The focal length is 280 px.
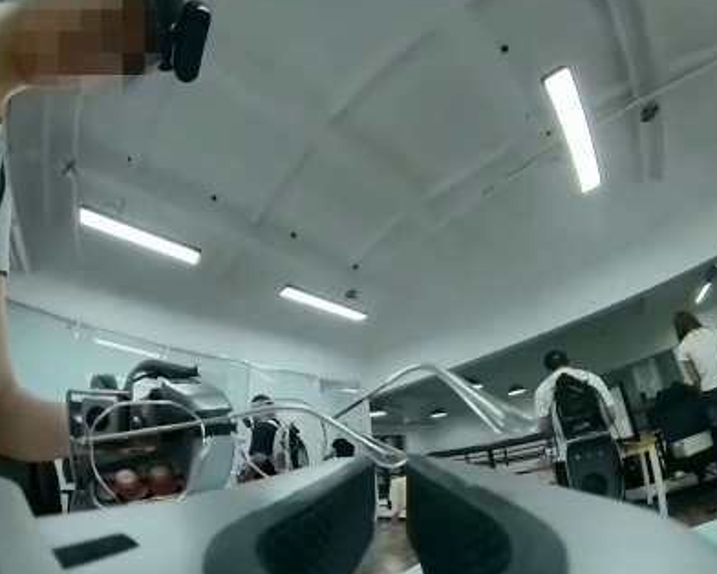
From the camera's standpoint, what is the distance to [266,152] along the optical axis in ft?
9.21

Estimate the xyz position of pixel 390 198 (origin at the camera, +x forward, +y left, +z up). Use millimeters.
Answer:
(3313, -374, 1082)

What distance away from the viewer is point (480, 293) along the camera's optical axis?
3.78 metres

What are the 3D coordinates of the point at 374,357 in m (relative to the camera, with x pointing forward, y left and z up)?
(5.069, -0.281, -1.321)

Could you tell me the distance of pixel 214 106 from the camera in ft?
7.76

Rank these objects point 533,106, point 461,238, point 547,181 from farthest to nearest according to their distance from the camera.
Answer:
1. point 461,238
2. point 547,181
3. point 533,106

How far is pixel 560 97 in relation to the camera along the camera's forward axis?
1322 mm

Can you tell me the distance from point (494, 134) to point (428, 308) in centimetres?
275.1

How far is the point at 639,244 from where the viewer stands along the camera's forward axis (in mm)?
2237

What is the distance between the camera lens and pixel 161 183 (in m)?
2.90

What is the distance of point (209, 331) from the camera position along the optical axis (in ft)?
12.37

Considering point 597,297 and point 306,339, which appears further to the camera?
point 306,339

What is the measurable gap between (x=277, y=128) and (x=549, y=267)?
3.52 metres

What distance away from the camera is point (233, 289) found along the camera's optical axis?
4275 mm

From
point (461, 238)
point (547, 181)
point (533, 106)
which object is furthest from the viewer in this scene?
point (461, 238)

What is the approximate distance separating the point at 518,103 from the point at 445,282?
2.76 meters

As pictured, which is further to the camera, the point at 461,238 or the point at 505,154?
the point at 461,238

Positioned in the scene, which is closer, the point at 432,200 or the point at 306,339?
the point at 432,200

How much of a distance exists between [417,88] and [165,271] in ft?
12.78

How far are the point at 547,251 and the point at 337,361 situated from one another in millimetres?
3865

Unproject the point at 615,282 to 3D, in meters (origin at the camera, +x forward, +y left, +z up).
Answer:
(2.360, -2.849, 0.142)

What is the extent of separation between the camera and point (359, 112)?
250.2 cm

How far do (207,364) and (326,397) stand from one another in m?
1.98
